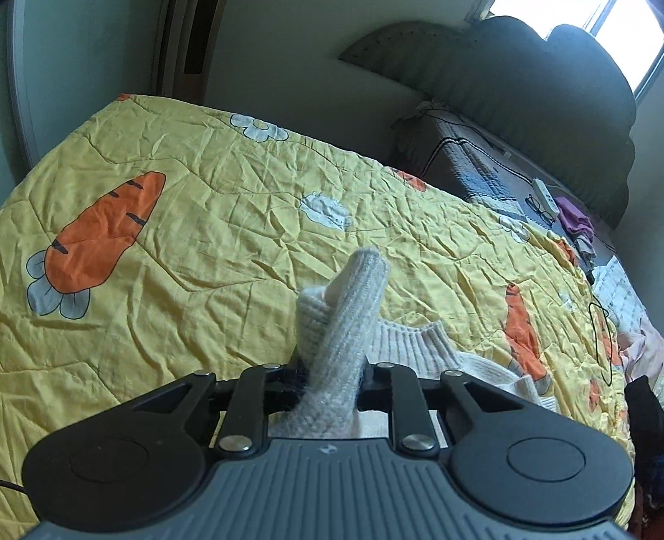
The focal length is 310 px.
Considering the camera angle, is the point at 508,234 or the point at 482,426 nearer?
the point at 482,426

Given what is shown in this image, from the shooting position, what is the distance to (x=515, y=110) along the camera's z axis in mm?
1103

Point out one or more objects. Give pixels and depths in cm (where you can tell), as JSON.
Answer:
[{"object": "yellow carrot-print quilt", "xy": [206, 199], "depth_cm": 35.4}, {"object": "cream knit garment", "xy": [352, 316]}]

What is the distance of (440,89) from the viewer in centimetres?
109.0

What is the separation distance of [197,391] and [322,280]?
0.878ft

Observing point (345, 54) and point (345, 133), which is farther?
point (345, 133)

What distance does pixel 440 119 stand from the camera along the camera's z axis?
100.5 centimetres

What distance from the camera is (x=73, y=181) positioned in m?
0.281

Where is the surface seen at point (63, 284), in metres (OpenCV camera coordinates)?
(-0.257, 0.012, 0.217)

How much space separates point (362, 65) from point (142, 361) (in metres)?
1.235

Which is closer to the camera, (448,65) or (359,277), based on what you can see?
(359,277)

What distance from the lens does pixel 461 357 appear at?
13.45 inches

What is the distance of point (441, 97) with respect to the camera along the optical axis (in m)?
1.118

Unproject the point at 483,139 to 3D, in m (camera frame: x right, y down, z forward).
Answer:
(0.610, -0.528, 1.077)

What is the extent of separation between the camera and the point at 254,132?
47.5 cm

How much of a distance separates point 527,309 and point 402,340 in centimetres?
31.1

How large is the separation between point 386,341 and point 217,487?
0.287m

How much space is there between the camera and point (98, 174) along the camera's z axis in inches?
11.99
